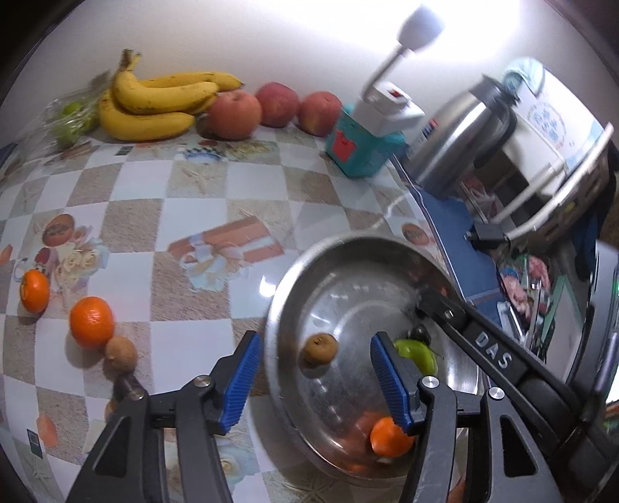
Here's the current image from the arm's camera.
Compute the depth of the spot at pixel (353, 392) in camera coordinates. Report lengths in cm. 18.0 centimeters
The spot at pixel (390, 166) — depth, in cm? 38.5 centimeters
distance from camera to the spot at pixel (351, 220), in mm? 271 millimeters
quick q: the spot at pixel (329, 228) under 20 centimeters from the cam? nope
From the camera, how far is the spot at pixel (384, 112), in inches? 8.2 inches
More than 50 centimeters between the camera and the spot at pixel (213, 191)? nope
